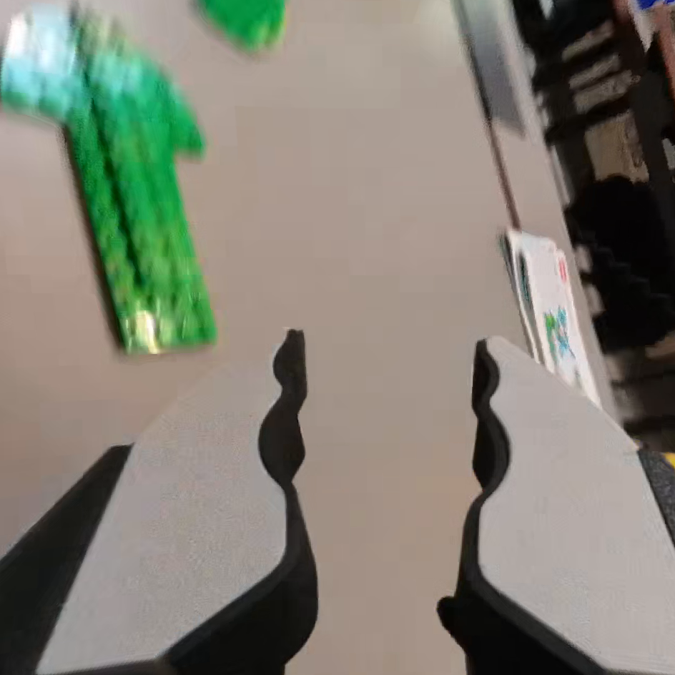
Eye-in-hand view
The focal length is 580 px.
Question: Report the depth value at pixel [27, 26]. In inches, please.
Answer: 6.6 in from the camera.

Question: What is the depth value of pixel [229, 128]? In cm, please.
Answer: 22.5 cm.

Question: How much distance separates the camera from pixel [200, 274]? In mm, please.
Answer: Roughly 192 mm from the viewpoint.

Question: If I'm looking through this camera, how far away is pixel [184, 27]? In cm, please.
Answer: I'd say 22.0 cm.

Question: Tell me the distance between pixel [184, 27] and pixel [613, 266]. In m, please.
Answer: My estimate is 1.592 m.

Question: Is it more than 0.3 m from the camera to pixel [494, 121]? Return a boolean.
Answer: true

